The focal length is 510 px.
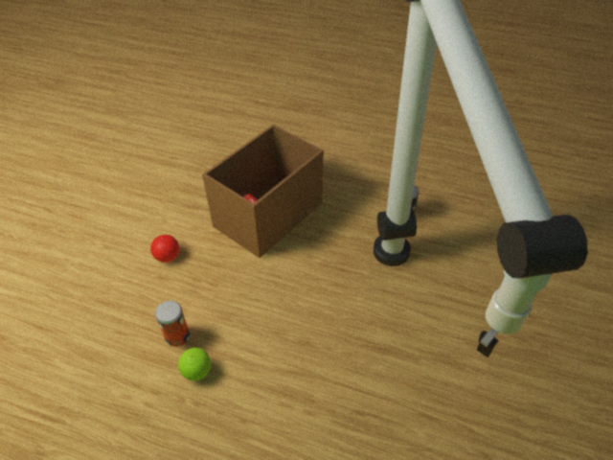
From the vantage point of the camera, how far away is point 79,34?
7.920ft

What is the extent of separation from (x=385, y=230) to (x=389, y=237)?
1.06 inches

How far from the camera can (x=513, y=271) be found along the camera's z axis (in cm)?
72.9

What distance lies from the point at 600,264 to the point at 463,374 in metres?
0.585

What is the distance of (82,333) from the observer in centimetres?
134.3

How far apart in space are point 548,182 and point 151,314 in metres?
1.345

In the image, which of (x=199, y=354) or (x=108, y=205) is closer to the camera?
(x=199, y=354)

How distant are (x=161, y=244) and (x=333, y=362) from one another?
58.8 cm

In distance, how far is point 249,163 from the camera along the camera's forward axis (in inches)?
61.93

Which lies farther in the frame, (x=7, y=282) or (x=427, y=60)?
(x=7, y=282)

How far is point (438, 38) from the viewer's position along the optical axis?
912 millimetres

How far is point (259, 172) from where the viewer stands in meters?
1.640

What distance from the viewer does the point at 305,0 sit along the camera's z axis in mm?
2651

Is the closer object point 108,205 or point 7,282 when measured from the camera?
point 7,282

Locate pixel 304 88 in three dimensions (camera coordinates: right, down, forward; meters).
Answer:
(-0.010, -0.585, 2.107)

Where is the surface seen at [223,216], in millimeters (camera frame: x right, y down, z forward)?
(-244, -41, 1499)

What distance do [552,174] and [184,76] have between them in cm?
150.5

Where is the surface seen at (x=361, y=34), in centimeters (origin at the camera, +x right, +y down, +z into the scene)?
(26.1, -92.9, 241.3)

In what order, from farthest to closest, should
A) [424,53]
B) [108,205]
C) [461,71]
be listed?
[108,205] > [424,53] > [461,71]

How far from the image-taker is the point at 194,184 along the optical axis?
1724 mm

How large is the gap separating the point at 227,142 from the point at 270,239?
541mm

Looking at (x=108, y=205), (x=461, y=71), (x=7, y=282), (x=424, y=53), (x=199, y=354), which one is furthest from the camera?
(x=108, y=205)

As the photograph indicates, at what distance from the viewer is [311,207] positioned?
1621mm
